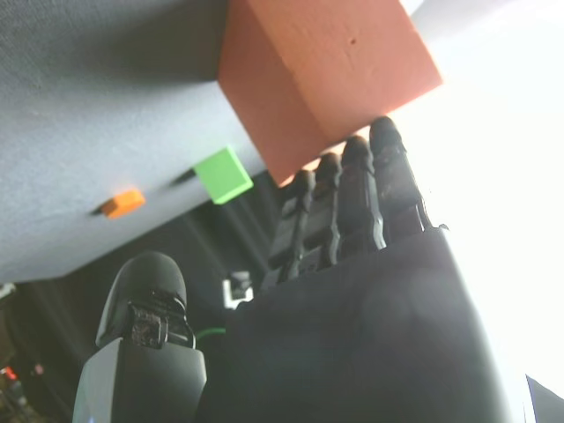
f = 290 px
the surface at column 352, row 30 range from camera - 18.2 cm
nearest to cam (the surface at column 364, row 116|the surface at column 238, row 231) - the surface at column 364, row 116
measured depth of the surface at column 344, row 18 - 18.1 cm
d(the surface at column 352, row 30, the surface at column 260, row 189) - 82.1 cm
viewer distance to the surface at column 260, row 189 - 98.5 cm
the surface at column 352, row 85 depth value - 18.1 cm
